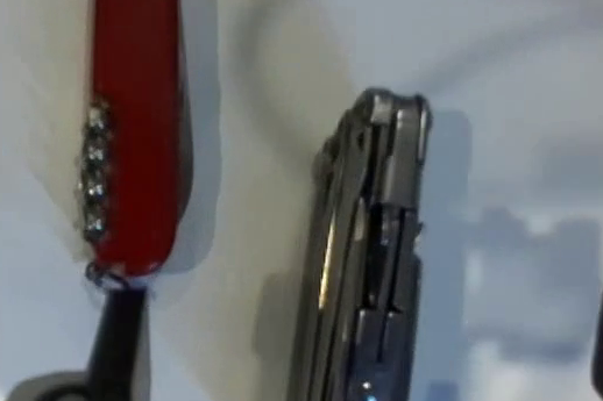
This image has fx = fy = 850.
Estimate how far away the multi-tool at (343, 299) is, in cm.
21.2
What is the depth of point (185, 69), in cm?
21.1
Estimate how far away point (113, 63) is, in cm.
19.3
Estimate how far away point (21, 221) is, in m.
0.205
